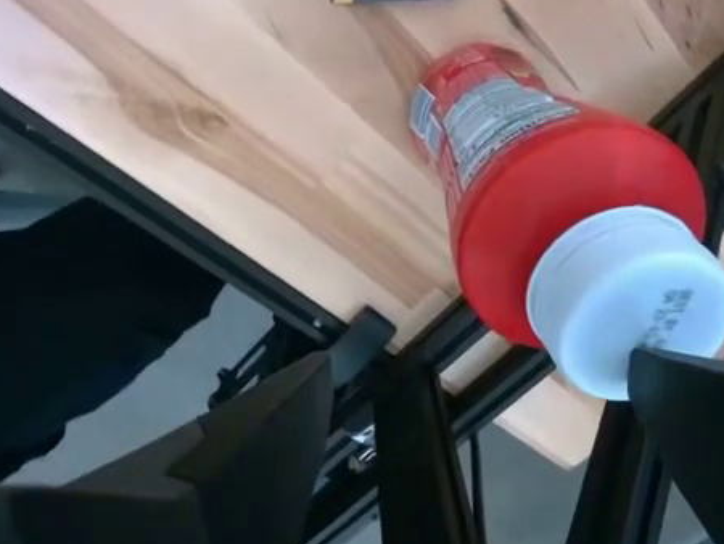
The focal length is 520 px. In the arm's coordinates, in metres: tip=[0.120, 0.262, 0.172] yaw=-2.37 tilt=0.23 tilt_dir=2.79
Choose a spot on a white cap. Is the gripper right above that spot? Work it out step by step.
White cap: at (629, 285)
Going straight down, the gripper lands at: (458, 282)
Error right in the picture ≈ 0.028 m
Error up in the picture ≈ 0.020 m
Picture right, in the arm's axes = (cos(yaw), sin(yaw)) = (cos(-2.37), sin(-2.37)) = (-0.717, -0.697)
Picture up, in the arm's axes = (-sin(yaw), cos(yaw)) = (0.697, -0.717)
Move = error right * picture right + error up * picture up = 0.028 * (-0.717, -0.697) + 0.020 * (0.697, -0.717) = (-0.006, -0.034) m
New position = tip + move = (0.120, 0.262) + (-0.006, -0.034) = (0.114, 0.228) m
Distance to move = sqrt((-0.006)^2 + (-0.034)^2) = 0.035 m
Lined up (within 0.02 m)? 0.035 >= 0.02, so no
